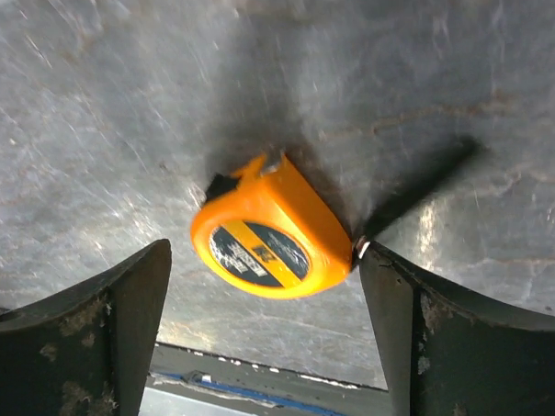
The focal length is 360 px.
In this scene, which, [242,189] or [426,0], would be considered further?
[242,189]

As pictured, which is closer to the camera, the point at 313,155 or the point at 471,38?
the point at 471,38

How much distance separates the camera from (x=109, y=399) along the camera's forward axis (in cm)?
9.2

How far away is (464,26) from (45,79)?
0.142 metres

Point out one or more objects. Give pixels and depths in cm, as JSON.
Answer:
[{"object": "tape measure", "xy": [271, 234], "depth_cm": 13.0}]

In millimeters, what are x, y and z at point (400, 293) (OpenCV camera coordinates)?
(37, 25, 108)

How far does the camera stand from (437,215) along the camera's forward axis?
0.430ft

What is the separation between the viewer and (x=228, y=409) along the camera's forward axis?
0.363m

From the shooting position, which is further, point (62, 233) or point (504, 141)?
point (62, 233)

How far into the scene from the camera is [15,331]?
0.060m

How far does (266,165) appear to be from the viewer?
0.125m

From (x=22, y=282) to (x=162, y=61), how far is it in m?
0.267

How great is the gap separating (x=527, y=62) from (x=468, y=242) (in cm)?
6.8

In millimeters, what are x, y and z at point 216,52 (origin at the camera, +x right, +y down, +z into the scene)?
(-19, -48, 110)

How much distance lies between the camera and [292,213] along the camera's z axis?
0.123 meters

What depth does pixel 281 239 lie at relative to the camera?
0.130 m

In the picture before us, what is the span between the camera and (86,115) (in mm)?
142

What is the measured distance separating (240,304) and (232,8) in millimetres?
163
